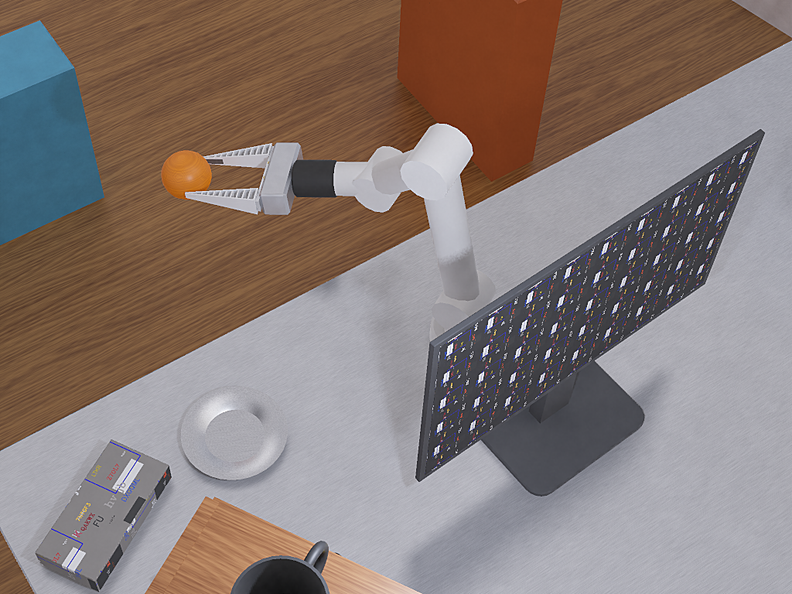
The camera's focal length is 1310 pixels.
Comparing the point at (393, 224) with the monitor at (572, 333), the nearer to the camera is the monitor at (572, 333).
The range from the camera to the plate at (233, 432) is 1.9 metres.
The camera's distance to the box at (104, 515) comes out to 1.8 metres.
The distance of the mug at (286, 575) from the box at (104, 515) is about 0.6 metres.
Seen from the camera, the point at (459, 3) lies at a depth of 2.9 metres.
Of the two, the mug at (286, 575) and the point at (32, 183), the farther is the point at (32, 183).
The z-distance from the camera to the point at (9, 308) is 2.9 metres.
